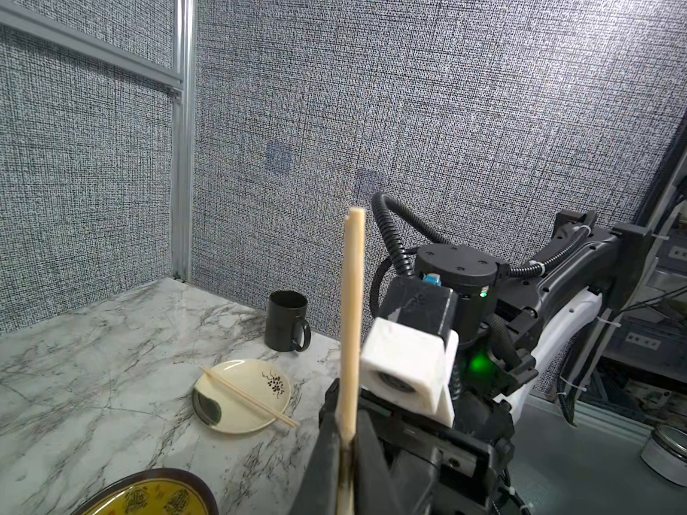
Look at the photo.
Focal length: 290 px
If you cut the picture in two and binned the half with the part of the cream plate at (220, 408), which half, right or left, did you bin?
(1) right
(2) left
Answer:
(2) left
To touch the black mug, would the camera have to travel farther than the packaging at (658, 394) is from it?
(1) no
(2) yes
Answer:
(1) no
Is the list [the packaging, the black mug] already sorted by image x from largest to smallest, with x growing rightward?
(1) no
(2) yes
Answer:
(2) yes
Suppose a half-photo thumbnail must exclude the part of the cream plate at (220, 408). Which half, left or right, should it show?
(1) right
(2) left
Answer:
(1) right
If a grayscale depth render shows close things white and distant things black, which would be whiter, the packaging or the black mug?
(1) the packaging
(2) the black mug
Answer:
(2) the black mug
